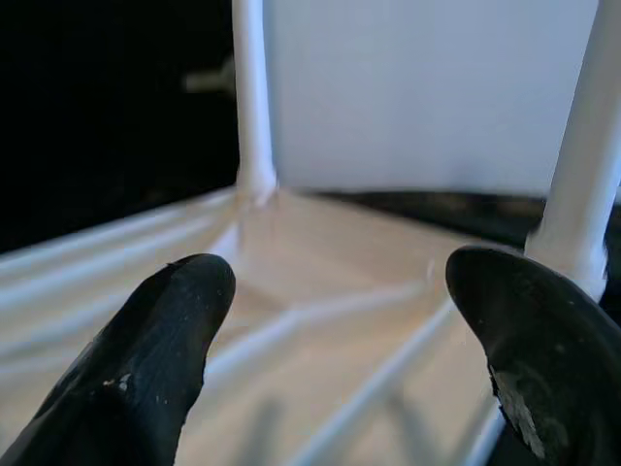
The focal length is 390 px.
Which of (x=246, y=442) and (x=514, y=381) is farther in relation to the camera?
(x=246, y=442)

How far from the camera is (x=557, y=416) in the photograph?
0.215 ft

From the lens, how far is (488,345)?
8.3 centimetres

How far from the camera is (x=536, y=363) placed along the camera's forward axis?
0.07m

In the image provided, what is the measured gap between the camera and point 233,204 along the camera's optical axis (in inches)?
17.27

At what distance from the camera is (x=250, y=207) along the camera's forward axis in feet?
1.44

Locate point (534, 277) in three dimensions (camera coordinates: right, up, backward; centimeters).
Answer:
(4.3, -0.9, -7.3)

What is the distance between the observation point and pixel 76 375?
58mm

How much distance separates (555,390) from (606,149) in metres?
0.23

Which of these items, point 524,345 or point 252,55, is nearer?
point 524,345

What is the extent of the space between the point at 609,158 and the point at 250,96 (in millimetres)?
338

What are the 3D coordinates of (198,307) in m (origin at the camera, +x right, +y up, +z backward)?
(-0.023, -0.016, -0.080)

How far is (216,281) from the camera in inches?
3.66

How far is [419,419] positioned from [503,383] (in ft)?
0.56

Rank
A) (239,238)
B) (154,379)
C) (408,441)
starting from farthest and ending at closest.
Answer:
(239,238) → (408,441) → (154,379)

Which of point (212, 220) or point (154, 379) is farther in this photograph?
point (212, 220)

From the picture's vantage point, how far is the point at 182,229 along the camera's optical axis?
1.232 feet

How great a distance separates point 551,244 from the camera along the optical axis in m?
0.26

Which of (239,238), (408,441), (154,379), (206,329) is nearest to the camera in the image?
(154,379)

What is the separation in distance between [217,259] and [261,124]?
0.38m

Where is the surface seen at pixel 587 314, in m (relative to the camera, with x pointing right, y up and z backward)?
(0.046, -0.014, -0.063)

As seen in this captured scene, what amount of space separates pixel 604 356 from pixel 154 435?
71mm

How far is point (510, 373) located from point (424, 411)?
17.6 cm
